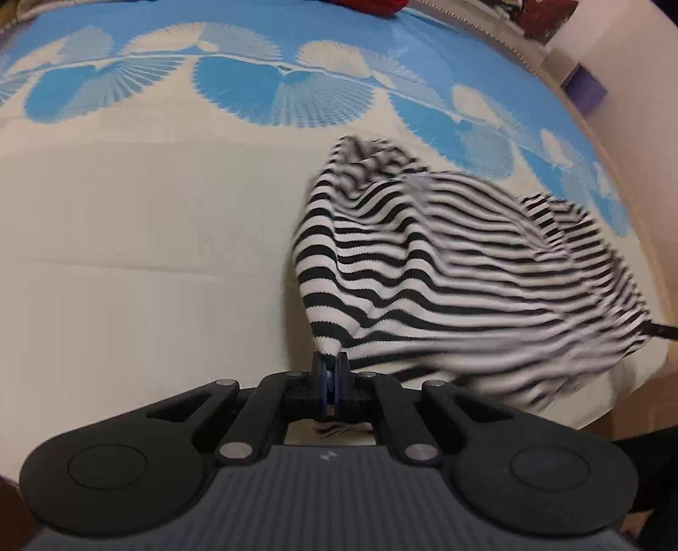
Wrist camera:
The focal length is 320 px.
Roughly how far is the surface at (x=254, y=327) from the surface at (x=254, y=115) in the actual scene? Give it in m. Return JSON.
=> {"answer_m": 0.259}
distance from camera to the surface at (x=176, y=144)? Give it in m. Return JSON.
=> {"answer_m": 0.291}
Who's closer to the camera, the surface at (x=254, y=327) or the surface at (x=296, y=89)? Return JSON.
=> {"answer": "surface at (x=254, y=327)"}
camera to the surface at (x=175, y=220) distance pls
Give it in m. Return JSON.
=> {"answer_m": 0.260}
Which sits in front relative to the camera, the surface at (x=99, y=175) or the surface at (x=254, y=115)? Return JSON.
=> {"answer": "surface at (x=99, y=175)"}
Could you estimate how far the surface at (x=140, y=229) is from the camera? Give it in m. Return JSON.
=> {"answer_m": 0.247}
